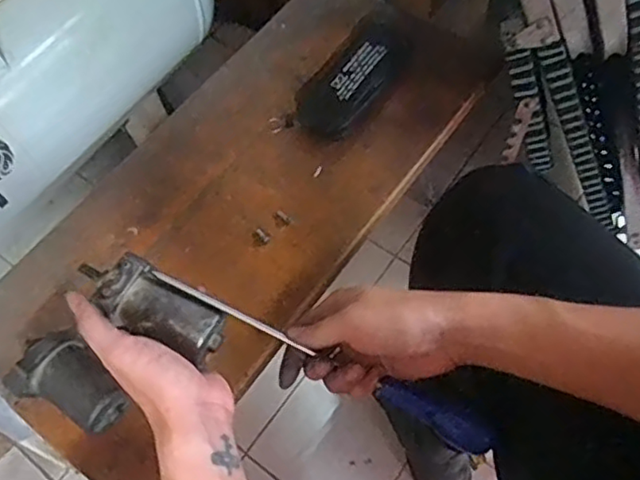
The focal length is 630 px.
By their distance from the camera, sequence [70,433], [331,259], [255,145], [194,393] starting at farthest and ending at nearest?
[255,145]
[331,259]
[70,433]
[194,393]

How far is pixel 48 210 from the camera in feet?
3.660

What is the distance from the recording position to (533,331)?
40.9 cm

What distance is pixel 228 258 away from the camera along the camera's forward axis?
0.635m

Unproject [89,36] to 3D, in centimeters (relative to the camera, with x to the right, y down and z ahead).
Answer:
(-29.2, -25.8, 80.6)

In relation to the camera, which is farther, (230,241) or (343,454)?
(343,454)

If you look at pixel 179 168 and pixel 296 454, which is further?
pixel 296 454

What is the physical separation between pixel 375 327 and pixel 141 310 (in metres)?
0.174

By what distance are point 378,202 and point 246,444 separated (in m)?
0.471

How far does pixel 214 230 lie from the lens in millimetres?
650

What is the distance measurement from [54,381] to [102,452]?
0.075m

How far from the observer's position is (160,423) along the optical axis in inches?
16.23

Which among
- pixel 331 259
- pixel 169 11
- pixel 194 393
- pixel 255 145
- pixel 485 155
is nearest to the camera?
pixel 194 393

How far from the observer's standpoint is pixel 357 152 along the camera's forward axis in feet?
2.251

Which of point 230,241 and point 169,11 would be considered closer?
point 230,241

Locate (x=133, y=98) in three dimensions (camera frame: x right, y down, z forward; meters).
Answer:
(-0.268, -0.202, 0.912)

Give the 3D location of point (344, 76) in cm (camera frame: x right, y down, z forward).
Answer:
(2.7, -17.8, 69.2)

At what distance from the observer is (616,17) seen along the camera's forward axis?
1.914ft

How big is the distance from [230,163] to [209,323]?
25.8 cm

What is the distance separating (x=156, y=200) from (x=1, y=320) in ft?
0.616

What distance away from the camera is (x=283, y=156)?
0.681m

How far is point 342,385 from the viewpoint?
464 millimetres

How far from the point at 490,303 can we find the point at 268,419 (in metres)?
0.607
